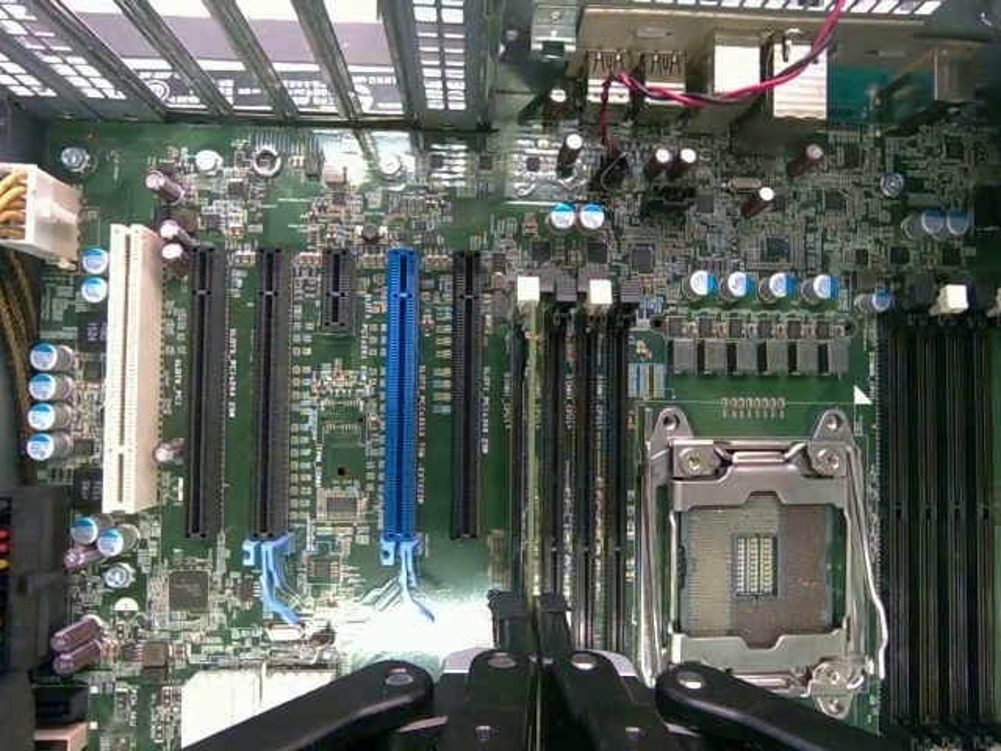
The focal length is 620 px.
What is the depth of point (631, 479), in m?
0.204
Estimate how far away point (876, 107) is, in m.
0.211
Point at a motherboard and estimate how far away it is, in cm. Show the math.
Location: (387, 379)
Edge pixels: (43, 436), (906, 436)
Apparent size = 906 − 43 = 863 px
Actual size ≈ 28.2 cm
Distance = focal length × actual size / apparent size = 620 × 28.2 / 863 = 20.3 cm
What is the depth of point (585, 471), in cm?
20.2
